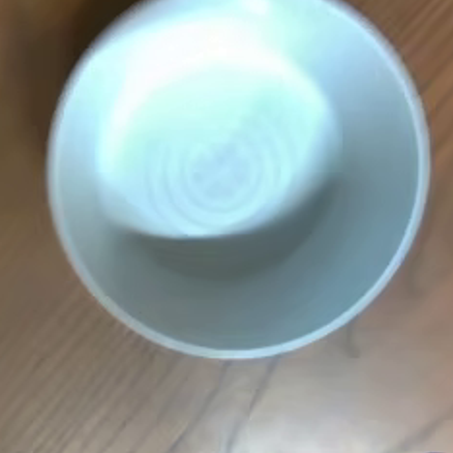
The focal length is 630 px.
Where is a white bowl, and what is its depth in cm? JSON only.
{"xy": [241, 130], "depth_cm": 24.0}
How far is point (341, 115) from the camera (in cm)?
23.2
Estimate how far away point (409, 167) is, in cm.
21.3
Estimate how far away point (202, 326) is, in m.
0.220
